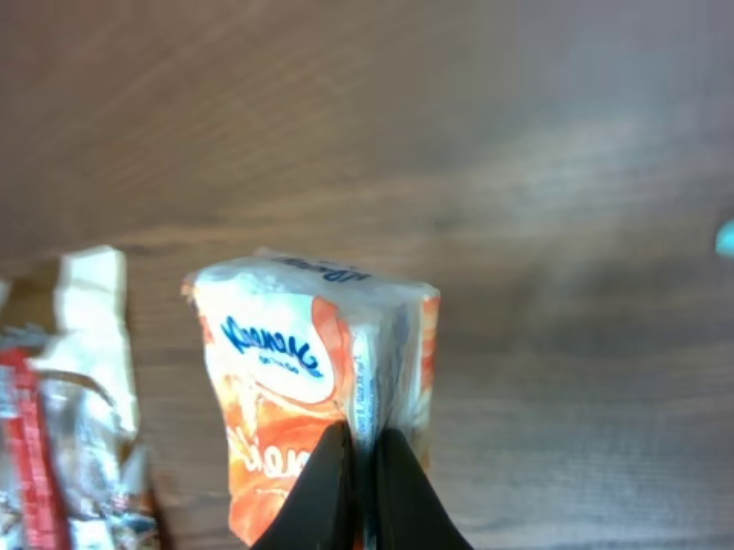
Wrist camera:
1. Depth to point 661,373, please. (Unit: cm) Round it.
19
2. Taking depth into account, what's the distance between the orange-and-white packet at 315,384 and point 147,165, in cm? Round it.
24
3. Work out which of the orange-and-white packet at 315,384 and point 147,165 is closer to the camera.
orange-and-white packet at 315,384
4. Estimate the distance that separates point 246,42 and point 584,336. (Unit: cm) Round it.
22
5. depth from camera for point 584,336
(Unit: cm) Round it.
20
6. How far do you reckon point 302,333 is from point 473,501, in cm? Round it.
18
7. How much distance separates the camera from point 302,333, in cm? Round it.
9
